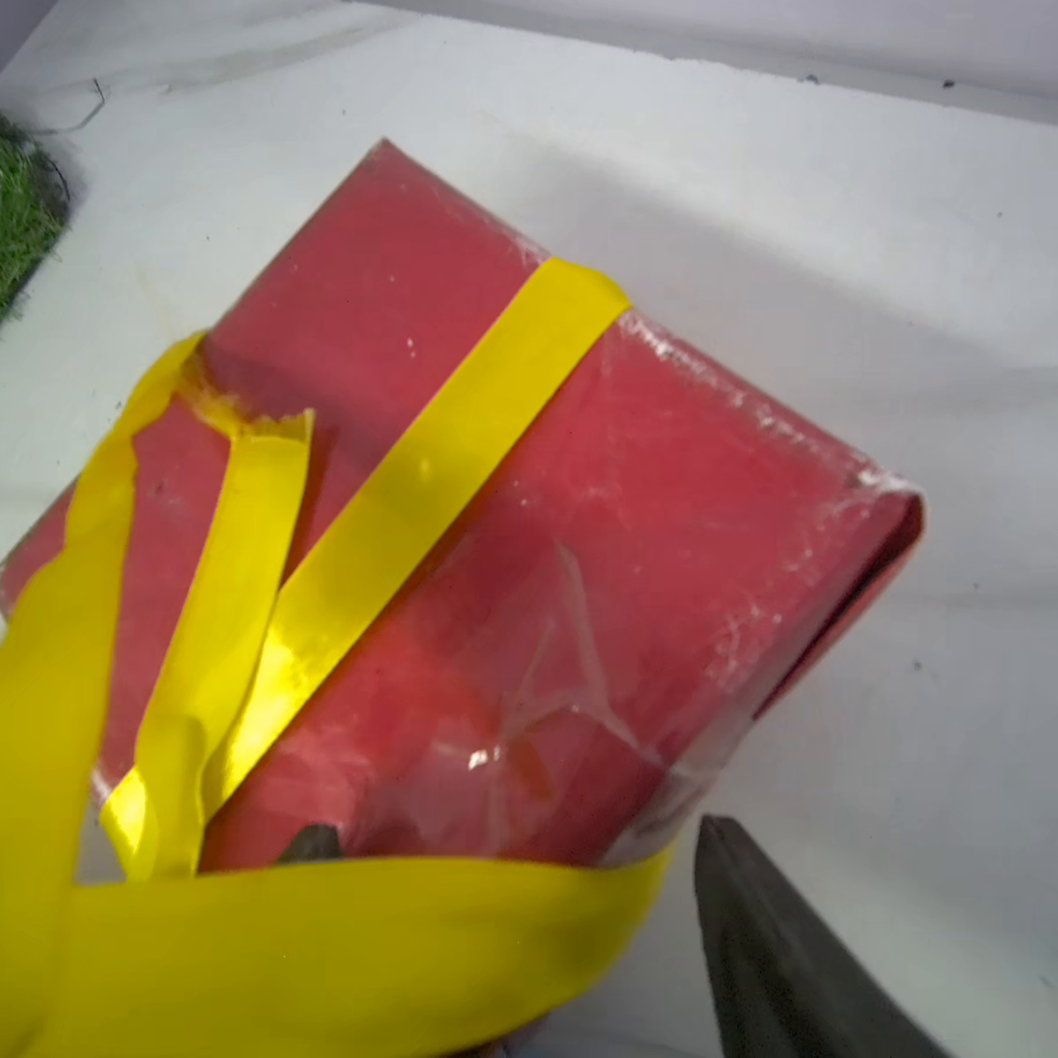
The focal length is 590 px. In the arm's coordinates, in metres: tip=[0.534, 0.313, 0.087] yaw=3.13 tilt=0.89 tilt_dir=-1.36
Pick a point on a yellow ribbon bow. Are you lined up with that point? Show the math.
Yellow ribbon bow: at (314, 994)
Spot straight below the gripper: (515, 855)
Gap right in the image ≈ -0.020 m
Gap up in the image ≈ -0.013 m
Image right, in the arm's axes = (cos(yaw), sin(yaw)) = (cos(3.13), sin(3.13)) = (-1.000, 0.012)
Image up, in the arm's axes = (-sin(yaw), cos(yaw)) = (-0.012, -1.000)
Move = gap right × image right + gap up × image up = -0.020 × (-1.000, 0.012) + (-0.013) × (-0.012, -1.000) = (0.020, 0.013) m
Goal = tip + move = (0.534, 0.313) + (0.020, 0.013) = (0.554, 0.326) m
Length of the move = √(0.020² + 0.013²) = 0.024 m
Lined up (within 0.02 m)? 0.024 ≥ 0.02, so no
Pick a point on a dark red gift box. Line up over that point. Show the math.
Dark red gift box: at (678, 538)
Spot straight below the gripper: (515, 855)
Gap right in the image ≈ 0.030 m
Gap up in the image ≈ 0.042 m
Image right, in the arm's axes = (cos(yaw), sin(yaw)) = (cos(3.13), sin(3.13)) = (-1.000, 0.012)
Image up, in the arm's axes = (-sin(yaw), cos(yaw)) = (-0.012, -1.000)
Move = gap right × image right + gap up × image up = 0.030 × (-1.000, 0.012) + 0.042 × (-0.012, -1.000) = (-0.031, -0.042) m
Goal = tip + move = (0.534, 0.313) + (-0.031, -0.042) = (0.503, 0.271) m
Length of the move = √((-0.031)² + (-0.042)²) = 0.052 m
Lined up to begin with (within 0.02 m)? 0.052 ≥ 0.02, so no
